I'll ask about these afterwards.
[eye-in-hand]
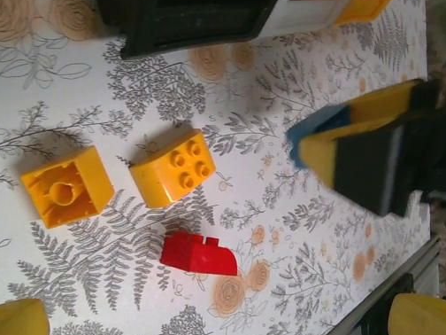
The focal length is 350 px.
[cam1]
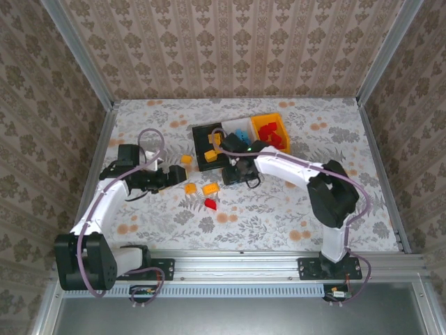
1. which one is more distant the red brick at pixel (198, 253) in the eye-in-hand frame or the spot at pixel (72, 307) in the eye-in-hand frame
the red brick at pixel (198, 253) in the eye-in-hand frame
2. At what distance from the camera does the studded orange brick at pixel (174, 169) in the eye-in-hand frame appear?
22.5 centimetres
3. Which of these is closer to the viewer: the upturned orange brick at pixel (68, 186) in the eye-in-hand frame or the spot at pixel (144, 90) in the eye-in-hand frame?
the upturned orange brick at pixel (68, 186) in the eye-in-hand frame
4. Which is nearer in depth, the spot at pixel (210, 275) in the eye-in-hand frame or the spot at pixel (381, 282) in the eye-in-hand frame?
the spot at pixel (210, 275) in the eye-in-hand frame
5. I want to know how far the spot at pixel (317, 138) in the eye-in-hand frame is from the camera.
22.2 centimetres
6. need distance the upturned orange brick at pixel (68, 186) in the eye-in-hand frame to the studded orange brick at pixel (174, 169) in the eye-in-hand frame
7.0 centimetres
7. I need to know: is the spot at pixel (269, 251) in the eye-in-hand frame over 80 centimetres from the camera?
no
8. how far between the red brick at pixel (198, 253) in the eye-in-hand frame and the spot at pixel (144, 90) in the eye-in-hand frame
11.4 centimetres
